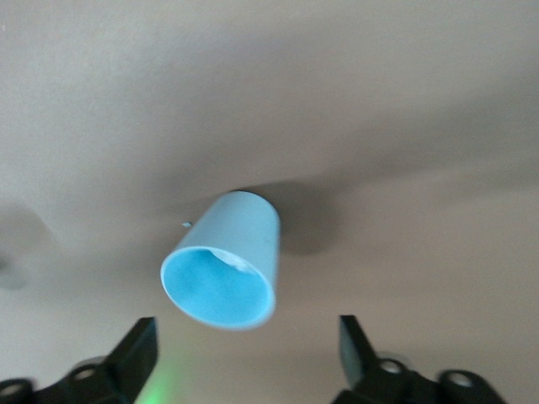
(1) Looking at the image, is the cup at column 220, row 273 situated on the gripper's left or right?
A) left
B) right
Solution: A
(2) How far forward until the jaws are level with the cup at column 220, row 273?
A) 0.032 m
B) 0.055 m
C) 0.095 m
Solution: C
